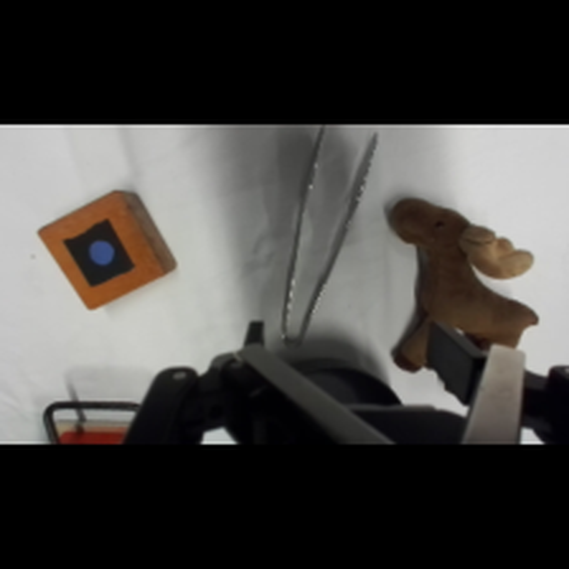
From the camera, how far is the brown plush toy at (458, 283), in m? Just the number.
0.309
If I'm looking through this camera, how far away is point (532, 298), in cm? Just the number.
37.1
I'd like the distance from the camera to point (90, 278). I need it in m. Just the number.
0.304
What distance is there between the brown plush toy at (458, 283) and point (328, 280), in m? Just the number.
0.132
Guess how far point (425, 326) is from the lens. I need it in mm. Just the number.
341
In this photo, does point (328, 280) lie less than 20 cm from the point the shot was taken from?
No.
